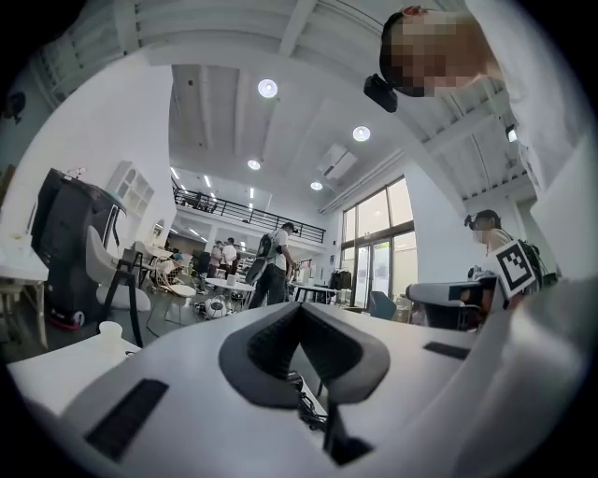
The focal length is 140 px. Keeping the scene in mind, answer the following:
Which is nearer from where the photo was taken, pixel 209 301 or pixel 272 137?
pixel 209 301

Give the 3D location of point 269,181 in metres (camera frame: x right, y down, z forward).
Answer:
(-1.251, -2.395, 5.843)

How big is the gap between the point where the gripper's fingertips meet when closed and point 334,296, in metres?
5.861

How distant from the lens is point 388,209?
155.37 inches

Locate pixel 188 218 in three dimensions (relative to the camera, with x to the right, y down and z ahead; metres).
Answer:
(-4.228, -0.669, 4.590)

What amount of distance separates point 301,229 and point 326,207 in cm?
150.1

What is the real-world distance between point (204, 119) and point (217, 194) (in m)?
3.639

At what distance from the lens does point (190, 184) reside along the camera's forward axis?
583.7cm

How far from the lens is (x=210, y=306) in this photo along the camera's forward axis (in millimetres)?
1666

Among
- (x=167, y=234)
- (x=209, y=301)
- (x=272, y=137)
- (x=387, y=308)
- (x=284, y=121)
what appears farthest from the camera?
(x=272, y=137)

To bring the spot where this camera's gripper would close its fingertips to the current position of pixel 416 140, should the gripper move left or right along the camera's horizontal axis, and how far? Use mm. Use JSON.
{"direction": "right", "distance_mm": 1283}

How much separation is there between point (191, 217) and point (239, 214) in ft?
6.378

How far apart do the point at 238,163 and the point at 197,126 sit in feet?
7.164

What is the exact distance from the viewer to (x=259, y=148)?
4.804 m

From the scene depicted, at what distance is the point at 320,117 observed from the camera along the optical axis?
3.405 meters

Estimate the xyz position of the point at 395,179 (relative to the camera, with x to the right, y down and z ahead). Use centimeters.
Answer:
(314.7, -183.4, 383.7)

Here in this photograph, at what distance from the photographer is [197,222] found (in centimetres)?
483.9

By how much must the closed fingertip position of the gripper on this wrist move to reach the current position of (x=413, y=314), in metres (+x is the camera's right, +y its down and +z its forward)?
(2.157, 1.416, 1.894)

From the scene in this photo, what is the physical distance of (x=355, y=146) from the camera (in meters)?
3.953

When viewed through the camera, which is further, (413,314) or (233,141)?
(233,141)

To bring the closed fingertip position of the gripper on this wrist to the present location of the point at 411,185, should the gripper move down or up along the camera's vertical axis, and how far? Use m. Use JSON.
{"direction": "up", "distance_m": 1.407}

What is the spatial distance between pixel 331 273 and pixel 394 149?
5010 millimetres

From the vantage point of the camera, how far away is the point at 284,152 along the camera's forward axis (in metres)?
4.799

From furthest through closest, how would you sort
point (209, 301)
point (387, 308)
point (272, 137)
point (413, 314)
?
point (272, 137) → point (413, 314) → point (209, 301) → point (387, 308)

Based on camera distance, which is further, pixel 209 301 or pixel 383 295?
pixel 209 301

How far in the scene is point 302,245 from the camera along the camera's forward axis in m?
6.037

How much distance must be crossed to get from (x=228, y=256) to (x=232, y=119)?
4504 millimetres
